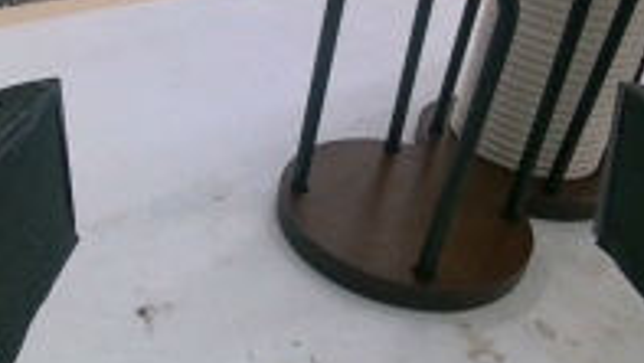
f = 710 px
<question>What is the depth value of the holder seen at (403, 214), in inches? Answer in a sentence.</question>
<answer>The camera is separated from the holder seen at (403, 214) by 11.7 inches.</answer>
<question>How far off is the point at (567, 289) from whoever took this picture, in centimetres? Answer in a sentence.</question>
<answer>From where the picture was taken, the point at (567, 289) is about 29.5 centimetres away.</answer>
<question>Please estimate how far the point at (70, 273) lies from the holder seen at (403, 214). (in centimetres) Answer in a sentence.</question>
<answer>A string stretched from the point at (70, 273) to the holder seen at (403, 214) would measure 13.3 centimetres.</answer>
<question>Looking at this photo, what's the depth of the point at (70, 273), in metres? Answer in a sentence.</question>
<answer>Looking through the camera, the point at (70, 273) is about 0.244 metres away.</answer>
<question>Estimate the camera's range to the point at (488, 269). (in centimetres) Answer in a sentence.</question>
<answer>In camera coordinates, the point at (488, 269) has a depth of 27.5 centimetres.</answer>
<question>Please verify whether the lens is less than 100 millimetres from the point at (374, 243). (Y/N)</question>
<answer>N</answer>
